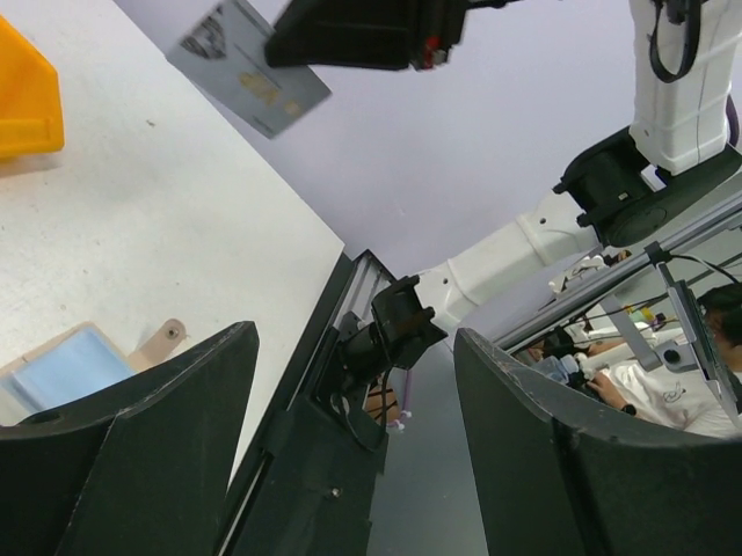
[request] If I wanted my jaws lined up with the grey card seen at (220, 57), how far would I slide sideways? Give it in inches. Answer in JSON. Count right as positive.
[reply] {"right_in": -3.1}
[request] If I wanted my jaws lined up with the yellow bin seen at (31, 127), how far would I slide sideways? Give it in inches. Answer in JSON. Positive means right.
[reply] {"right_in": -11.0}
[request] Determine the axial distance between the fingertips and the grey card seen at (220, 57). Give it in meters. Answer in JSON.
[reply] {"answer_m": 0.168}
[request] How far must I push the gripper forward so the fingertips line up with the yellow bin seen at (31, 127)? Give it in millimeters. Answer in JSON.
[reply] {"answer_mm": 253}
